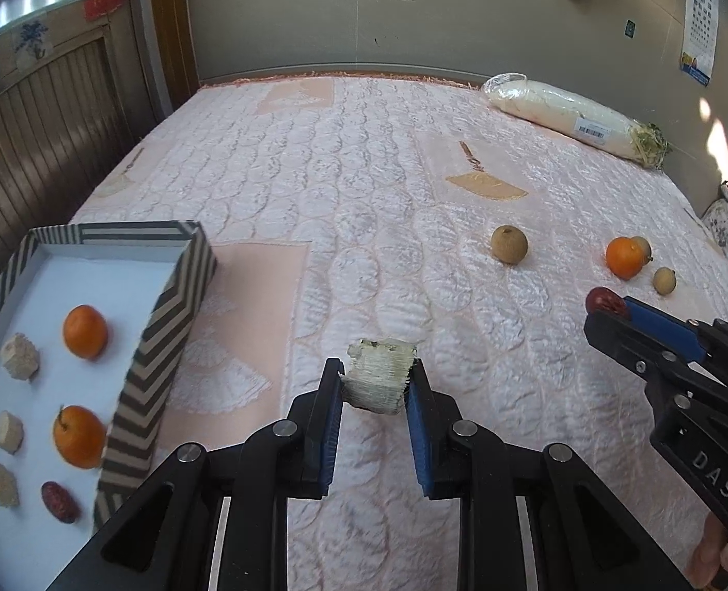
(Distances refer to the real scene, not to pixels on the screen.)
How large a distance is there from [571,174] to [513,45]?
46.1cm

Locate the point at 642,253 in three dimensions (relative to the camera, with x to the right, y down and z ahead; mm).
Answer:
(219, -33, 177)

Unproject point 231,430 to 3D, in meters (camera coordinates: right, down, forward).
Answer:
(-0.062, 0.063, 0.129)

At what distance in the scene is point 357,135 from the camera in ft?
0.973

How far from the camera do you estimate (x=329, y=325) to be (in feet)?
0.541

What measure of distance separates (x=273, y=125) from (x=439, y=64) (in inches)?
18.18

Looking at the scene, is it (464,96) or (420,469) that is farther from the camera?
(464,96)

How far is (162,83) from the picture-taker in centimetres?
45.5

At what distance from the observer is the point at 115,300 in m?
0.167

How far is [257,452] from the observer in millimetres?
69

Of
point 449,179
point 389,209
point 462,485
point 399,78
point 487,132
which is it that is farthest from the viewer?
point 399,78

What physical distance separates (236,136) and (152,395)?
29.3cm

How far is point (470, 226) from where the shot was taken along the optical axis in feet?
0.713

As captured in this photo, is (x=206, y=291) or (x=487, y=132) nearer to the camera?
(x=206, y=291)

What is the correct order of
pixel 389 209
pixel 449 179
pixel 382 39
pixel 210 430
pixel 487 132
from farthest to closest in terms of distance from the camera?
pixel 382 39
pixel 487 132
pixel 449 179
pixel 389 209
pixel 210 430

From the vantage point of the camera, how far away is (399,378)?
0.105m

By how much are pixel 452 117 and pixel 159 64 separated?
0.592 m

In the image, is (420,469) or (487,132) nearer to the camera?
(420,469)

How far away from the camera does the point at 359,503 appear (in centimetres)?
11.3

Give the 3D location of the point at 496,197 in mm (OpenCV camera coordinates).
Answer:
(111, -83, 243)

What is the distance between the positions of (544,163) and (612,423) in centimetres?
28.2

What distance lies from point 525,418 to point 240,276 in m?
0.177

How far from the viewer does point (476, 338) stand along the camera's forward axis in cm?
16.2
